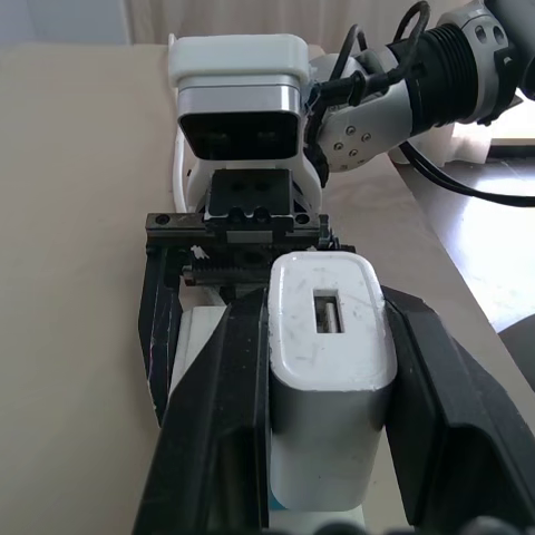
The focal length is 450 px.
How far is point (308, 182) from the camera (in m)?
0.200
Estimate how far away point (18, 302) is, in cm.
22.3
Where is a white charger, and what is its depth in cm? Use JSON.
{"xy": [326, 378], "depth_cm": 7.3}
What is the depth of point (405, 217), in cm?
29.0
